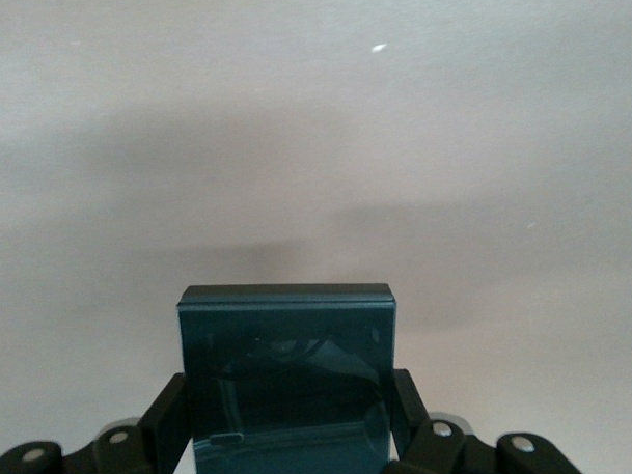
### How far is the phone seen at (x=286, y=378) from where the picture was taken?
1. 6.7 centimeters
2. 13.4 centimeters
2. 13.4 centimeters

### What depth would a depth sensor at the camera report for the point at (x=362, y=329)?
1. 13.2 centimeters
2. 6.8 centimeters
3. 3.5 centimeters
1. 13.2 centimeters

### Is the distance from the camera to the point at (x=434, y=339) smaller than the distance from the camera to the point at (x=521, y=103)?
1. Yes
2. No
2. No

### I'm checking: the point at (x=156, y=242) further than 51 centimeters from the camera?
1. No
2. Yes
1. No

### please estimate depth for the point at (x=77, y=222)
1. 43.9 centimeters
2. 21.6 centimeters
2. 21.6 centimeters

### please estimate depth for the point at (x=45, y=430)
1. 26.8 centimeters
2. 14.0 centimeters
1. 26.8 centimeters

### So how far away from us is the point at (x=170, y=239) in this picture?
1. 22.3 centimeters
2. 4.7 centimeters
3. 13.2 centimeters
4. 7.9 centimeters
1. 22.3 centimeters

